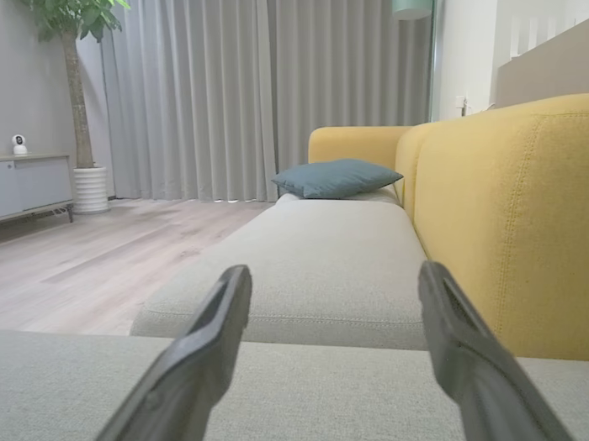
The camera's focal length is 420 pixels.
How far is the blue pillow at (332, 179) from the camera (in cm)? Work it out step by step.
Physical size ≈ 52.7 cm
Opposite edges: (279, 187), (394, 171)
Apparent size = sqrt((394 - 279)^2 + (187 - 171)^2) = 116 px
Depth = focal length * physical size / apparent size = 420 * 52.7 / 116 = 190.8 cm
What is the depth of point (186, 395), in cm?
7.5
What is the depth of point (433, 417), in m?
0.361
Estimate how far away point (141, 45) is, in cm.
375.6
